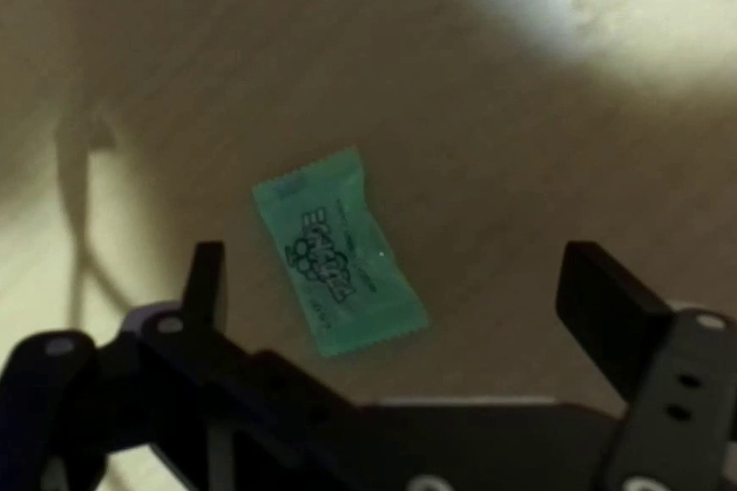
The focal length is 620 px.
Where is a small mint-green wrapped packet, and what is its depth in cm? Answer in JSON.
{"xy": [342, 260], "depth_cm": 19.2}
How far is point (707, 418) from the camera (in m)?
0.09
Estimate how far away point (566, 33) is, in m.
0.17
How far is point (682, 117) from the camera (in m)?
0.17
